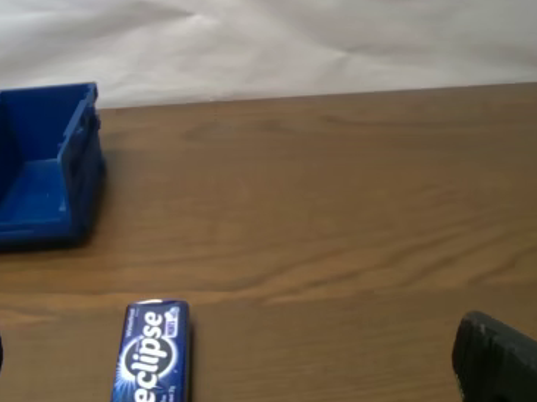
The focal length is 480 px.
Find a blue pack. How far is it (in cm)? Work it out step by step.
Pixel: (153, 366)
Edge pixels: (118, 360), (189, 362)
Size in pixels = √((189 - 118)² + (362 - 360)²) = 71 px
True size ≈ 3.9 cm
Depth = focal length × true size / size in pixels = 480 × 3.9 / 71 = 26.4 cm
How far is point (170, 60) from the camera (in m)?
0.593
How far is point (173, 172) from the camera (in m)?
0.479
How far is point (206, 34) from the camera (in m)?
0.580
